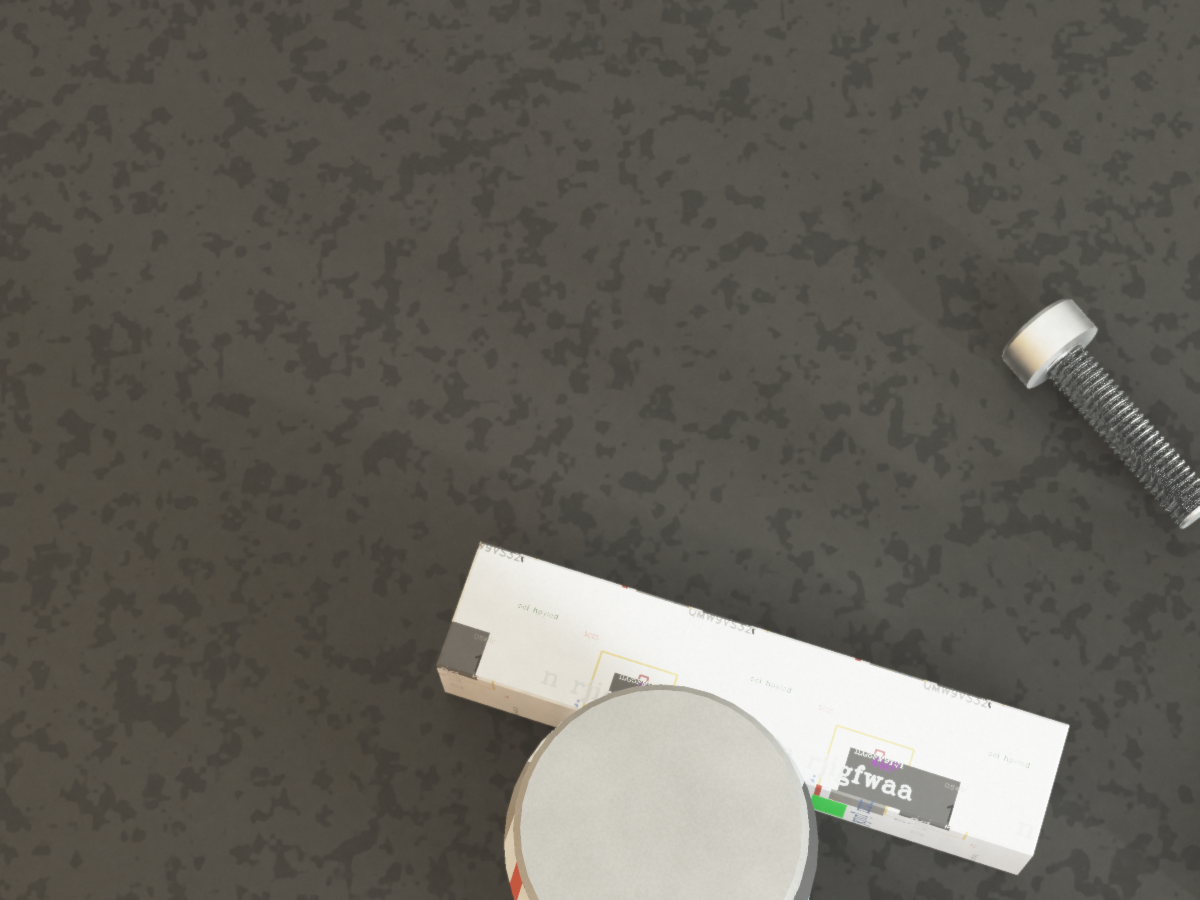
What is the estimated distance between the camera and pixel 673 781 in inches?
27.26

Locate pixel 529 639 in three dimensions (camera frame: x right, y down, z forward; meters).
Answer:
(-0.022, 0.060, 0.819)

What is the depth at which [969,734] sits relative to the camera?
2.645ft

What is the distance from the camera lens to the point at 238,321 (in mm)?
896

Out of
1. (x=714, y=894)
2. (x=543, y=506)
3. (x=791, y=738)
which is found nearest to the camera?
(x=714, y=894)

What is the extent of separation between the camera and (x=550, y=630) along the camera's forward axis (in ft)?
2.690

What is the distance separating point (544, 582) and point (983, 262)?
7.79 inches

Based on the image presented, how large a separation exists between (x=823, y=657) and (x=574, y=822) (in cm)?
15.1

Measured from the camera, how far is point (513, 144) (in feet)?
3.002

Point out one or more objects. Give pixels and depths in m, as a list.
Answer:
- bolt [1101,403]: 0.858 m

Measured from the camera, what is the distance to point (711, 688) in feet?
2.667

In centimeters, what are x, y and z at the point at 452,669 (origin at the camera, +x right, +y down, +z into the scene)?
(-4.6, 6.9, 81.7)

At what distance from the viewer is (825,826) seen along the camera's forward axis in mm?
836

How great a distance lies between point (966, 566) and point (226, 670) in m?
0.248

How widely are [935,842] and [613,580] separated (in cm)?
13.6

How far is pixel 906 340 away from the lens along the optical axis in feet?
2.915

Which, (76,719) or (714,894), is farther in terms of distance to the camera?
(76,719)

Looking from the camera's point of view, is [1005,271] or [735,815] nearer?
[735,815]
